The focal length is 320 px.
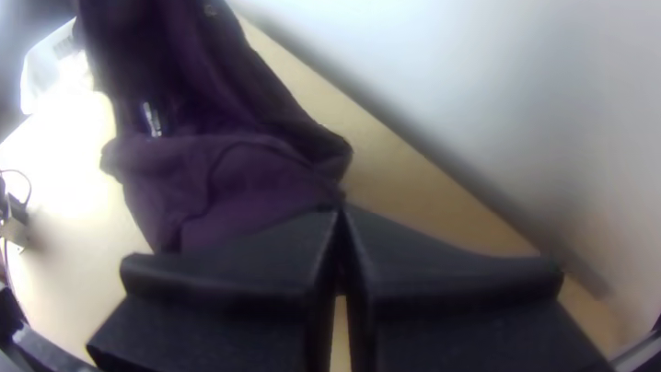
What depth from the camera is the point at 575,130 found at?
0.375 m

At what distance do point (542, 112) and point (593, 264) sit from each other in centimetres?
38.7

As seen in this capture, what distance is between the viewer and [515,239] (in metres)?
0.462

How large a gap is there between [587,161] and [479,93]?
0.226m

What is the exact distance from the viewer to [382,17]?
51.3 centimetres

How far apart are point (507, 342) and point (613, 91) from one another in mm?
464

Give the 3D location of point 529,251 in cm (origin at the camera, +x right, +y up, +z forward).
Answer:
(33.1, -12.6, 45.3)

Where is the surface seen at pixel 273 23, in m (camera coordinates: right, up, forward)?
(-0.161, 0.438, 0.773)

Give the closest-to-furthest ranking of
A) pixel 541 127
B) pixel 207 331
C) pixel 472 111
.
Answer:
pixel 207 331 < pixel 541 127 < pixel 472 111

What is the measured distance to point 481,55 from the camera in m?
0.424

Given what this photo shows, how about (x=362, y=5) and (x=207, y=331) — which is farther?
(x=362, y=5)

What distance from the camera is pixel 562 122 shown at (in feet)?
1.270

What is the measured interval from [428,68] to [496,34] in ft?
0.519

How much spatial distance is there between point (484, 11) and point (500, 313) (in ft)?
1.524

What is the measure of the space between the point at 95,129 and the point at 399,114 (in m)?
0.640

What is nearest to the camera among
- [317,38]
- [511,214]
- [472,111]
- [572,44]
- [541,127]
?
[572,44]

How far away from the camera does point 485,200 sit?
0.630 meters

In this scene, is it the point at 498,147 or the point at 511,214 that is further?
the point at 511,214

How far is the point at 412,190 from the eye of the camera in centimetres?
49.4

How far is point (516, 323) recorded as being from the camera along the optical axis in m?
0.038

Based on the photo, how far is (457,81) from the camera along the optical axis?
0.492 meters

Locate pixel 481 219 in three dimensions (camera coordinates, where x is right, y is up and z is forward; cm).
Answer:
(24.5, -6.3, 47.6)

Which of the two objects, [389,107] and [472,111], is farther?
[389,107]
